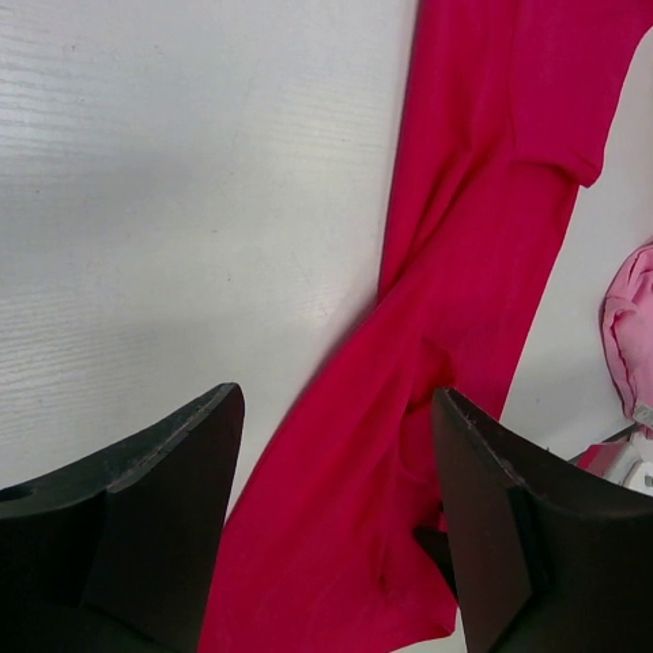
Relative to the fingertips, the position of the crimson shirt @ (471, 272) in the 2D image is higher.
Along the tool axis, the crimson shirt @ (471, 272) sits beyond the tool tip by 8in.
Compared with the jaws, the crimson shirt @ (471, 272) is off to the right.
